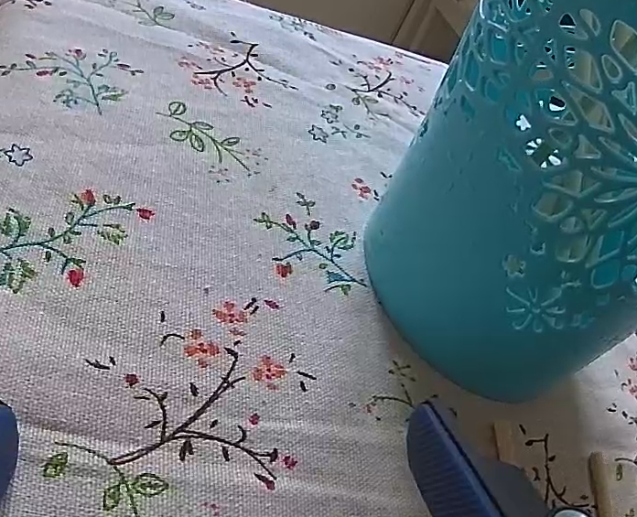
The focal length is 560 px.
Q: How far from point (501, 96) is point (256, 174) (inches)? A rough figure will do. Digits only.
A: 4
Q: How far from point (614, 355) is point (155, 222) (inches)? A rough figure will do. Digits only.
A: 8
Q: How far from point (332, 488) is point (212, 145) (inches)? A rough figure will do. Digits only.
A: 5
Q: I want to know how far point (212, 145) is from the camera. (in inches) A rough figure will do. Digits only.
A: 8
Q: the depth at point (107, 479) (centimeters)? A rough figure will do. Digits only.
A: 11
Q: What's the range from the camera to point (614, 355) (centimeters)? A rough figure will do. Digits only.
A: 24
